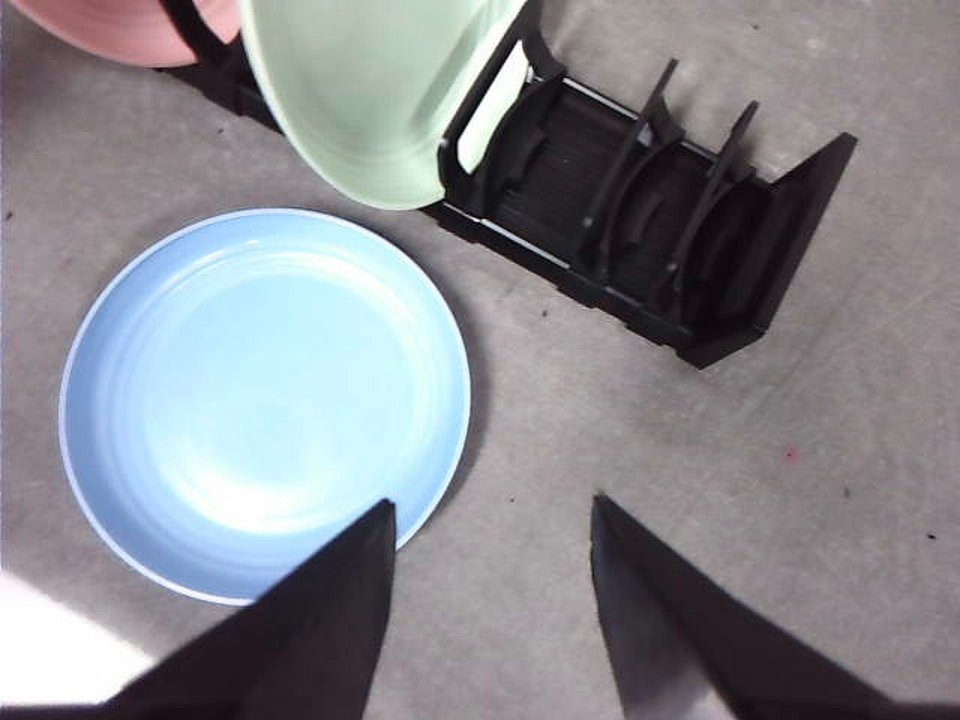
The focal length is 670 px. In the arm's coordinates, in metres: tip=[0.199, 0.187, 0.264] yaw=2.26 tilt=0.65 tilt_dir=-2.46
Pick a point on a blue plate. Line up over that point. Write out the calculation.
Blue plate: pixel (263, 396)
Going straight down, the gripper lands at: (484, 540)
Offset right in the picture ≈ -0.119 m
Offset up in the picture ≈ 0.072 m
Picture right, in the arm's axes = (cos(yaw), sin(yaw)) = (cos(2.26), sin(2.26)) = (-0.636, 0.772)
Picture up, in the arm's axes = (-sin(yaw), cos(yaw)) = (-0.772, -0.636)
Move = offset right × picture right + offset up × picture up = -0.119 × (-0.636, 0.772) + 0.072 × (-0.772, -0.636) = (0.020, -0.138) m
New position = tip + move = (0.199, 0.187) + (0.020, -0.138) = (0.219, 0.049) m
Distance to move = √(0.020² + (-0.138)²) = 0.139 m
Lined up to begin with (within 0.02 m)? 0.139 ≥ 0.02, so no
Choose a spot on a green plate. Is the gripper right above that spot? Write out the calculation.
Green plate: pixel (377, 90)
Going straight down, the gripper lands at: (484, 540)
Offset right in the picture ≈ -0.059 m
Offset up in the picture ≈ 0.219 m
Picture right, in the arm's axes = (cos(yaw), sin(yaw)) = (cos(2.26), sin(2.26)) = (-0.636, 0.772)
Picture up, in the arm's axes = (-sin(yaw), cos(yaw)) = (-0.772, -0.636)
Move = offset right × picture right + offset up × picture up = -0.059 × (-0.636, 0.772) + 0.219 × (-0.772, -0.636) = (-0.132, -0.185) m
New position = tip + move = (0.199, 0.187) + (-0.132, -0.185) = (0.067, 0.002) m
Distance to move = √((-0.132)² + (-0.185)²) = 0.227 m
Lined up (within 0.02 m)? 0.227 ≥ 0.02, so no
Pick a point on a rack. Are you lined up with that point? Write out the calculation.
Rack: pixel (645, 210)
Going straight down, the gripper lands at: (484, 540)
Offset right in the picture ≈ 0.089 m
Offset up in the picture ≈ 0.186 m
Picture right, in the arm's axes = (cos(yaw), sin(yaw)) = (cos(2.26), sin(2.26)) = (-0.636, 0.772)
Picture up, in the arm's axes = (-sin(yaw), cos(yaw)) = (-0.772, -0.636)
Move = offset right × picture right + offset up × picture up = 0.089 × (-0.636, 0.772) + 0.186 × (-0.772, -0.636) = (-0.200, -0.050) m
New position = tip + move = (0.199, 0.187) + (-0.200, -0.050) = (-0.001, 0.137) m
Distance to move = √((-0.200)² + (-0.050)²) = 0.206 m
Lined up (within 0.02 m)? 0.206 ≥ 0.02, so no
